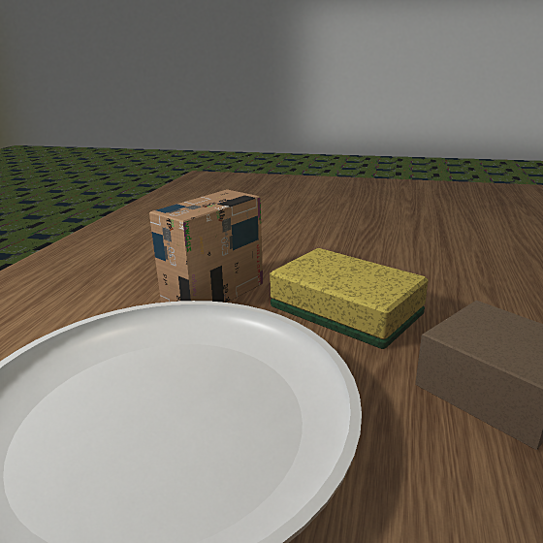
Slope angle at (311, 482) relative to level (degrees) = 30
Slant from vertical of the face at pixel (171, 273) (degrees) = 0
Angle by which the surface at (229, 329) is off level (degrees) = 29
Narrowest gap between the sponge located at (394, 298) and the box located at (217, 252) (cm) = 3
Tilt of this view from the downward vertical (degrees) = 66
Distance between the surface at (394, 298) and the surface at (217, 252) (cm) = 12
